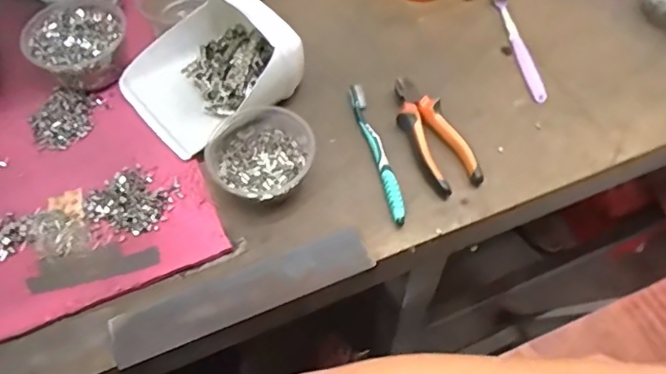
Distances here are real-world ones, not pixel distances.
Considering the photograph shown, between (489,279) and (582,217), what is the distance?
0.902 feet

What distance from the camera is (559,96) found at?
0.612 meters

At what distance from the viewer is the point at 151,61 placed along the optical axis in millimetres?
614

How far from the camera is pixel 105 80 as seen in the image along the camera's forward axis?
60.0 cm

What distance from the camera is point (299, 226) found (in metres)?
0.533

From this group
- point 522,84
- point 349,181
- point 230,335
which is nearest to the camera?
point 230,335

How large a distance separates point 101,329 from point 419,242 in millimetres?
308

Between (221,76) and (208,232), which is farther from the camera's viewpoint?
(221,76)

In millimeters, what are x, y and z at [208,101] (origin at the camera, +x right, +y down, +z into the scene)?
(-140, -95, 597)

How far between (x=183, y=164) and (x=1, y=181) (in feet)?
0.637

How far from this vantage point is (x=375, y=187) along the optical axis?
0.549 meters

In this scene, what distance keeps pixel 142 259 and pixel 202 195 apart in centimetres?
8.6

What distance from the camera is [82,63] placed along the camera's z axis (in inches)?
22.60

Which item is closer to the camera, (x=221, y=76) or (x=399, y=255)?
(x=399, y=255)

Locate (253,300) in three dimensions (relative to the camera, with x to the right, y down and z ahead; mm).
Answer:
(-73, 104, 483)

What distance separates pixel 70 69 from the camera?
0.576m

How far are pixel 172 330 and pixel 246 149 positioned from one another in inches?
7.62

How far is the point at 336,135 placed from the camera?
58.7cm

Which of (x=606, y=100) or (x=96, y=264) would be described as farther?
(x=606, y=100)

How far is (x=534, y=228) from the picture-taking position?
4.026ft

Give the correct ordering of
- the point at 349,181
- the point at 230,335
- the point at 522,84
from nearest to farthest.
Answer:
the point at 230,335
the point at 349,181
the point at 522,84

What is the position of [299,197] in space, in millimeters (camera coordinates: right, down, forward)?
(-36, 11, 554)

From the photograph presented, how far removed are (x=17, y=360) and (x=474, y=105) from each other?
1.697 ft
